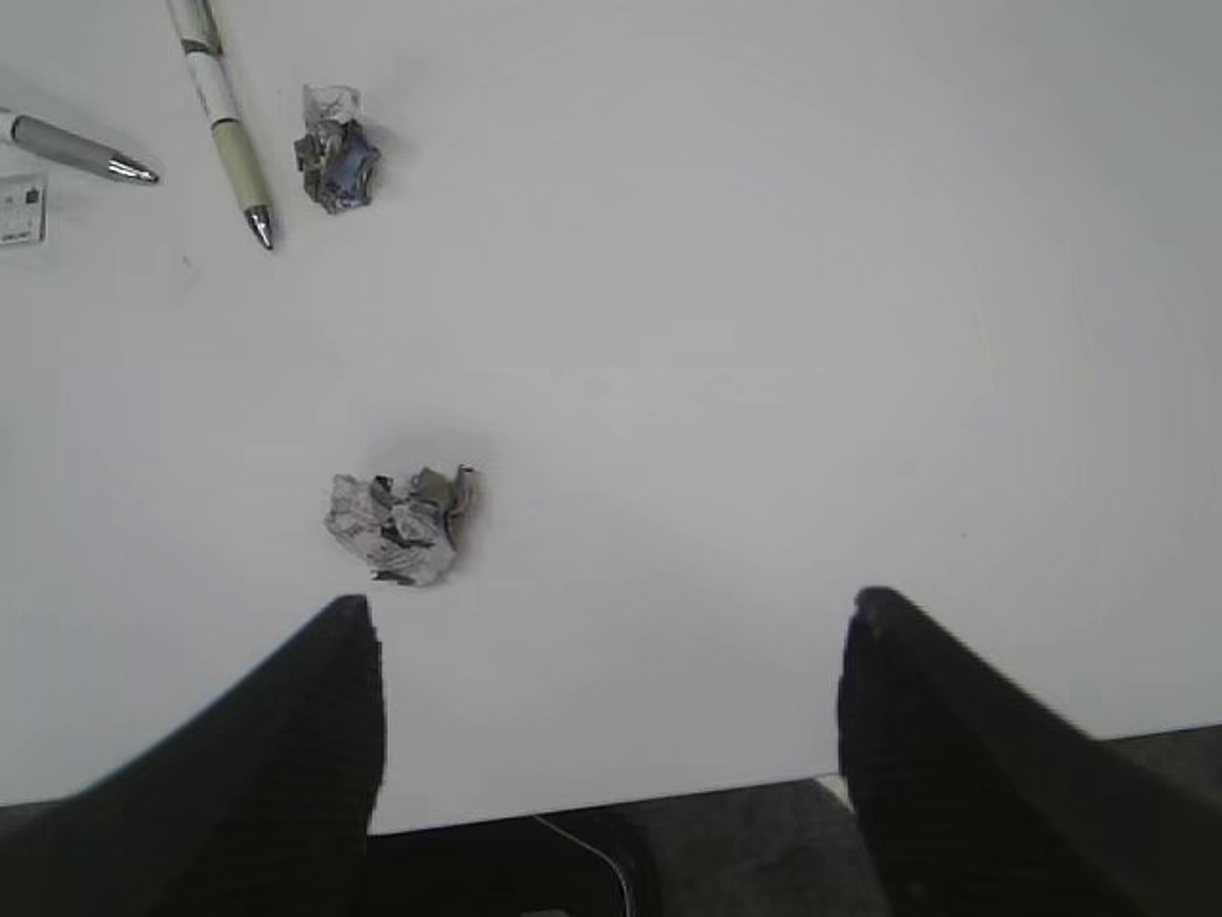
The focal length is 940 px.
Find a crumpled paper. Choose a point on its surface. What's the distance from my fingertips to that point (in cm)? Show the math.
Where the fingertips would meet: pixel (606, 618), depth ~ 12.1 cm
Crumpled paper: pixel (403, 526), depth ~ 31.7 cm
Ahead = object depth - fingertip depth = 31.7 - 12.1 = 19.6 cm
Right of the fingertips ~ -7.0 cm
Down from the fingertips ~ 1.0 cm
Straight-line distance = sqrt(ahead**2 + right**2 + down**2) = sqrt(19.6**2 + (-7.0)**2 + 1.0**2) = 20.8 cm
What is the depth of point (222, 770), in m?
0.079
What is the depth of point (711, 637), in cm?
32.9
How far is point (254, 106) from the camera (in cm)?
37.9
